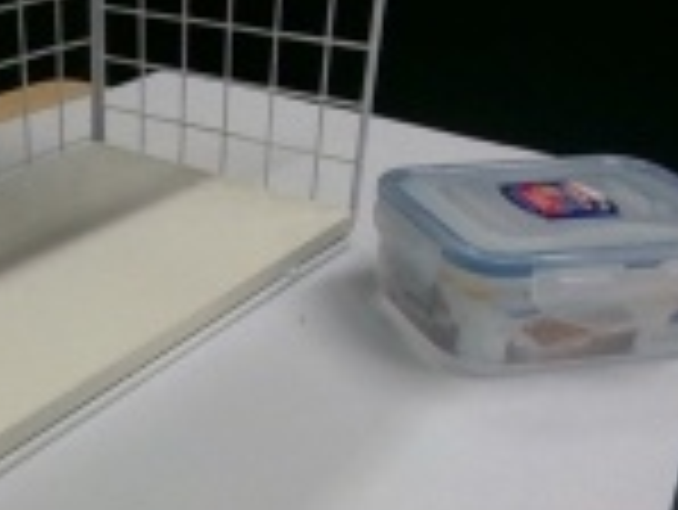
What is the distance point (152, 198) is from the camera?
46.7cm

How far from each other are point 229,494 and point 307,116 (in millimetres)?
380

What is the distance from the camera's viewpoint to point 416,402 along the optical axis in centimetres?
36.0

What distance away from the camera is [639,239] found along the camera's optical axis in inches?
15.13

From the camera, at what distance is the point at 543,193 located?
41.4 cm

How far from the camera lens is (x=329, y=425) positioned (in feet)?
1.116

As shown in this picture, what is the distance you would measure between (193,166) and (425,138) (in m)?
0.153

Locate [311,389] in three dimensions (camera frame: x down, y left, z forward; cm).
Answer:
(4.8, 1.1, 35.9)

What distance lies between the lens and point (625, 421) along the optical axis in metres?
0.368

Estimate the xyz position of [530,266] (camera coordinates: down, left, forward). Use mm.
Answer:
(5, -61, 360)

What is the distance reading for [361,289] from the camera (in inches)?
17.21

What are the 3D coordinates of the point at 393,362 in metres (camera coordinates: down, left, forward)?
(0.040, -0.019, 0.384)

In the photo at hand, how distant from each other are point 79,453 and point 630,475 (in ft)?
0.572

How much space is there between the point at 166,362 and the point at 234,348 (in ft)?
0.098

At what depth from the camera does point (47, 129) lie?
0.547 m

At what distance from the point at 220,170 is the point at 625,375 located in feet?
0.717

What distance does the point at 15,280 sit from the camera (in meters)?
0.378

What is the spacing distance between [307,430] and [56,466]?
0.085 metres
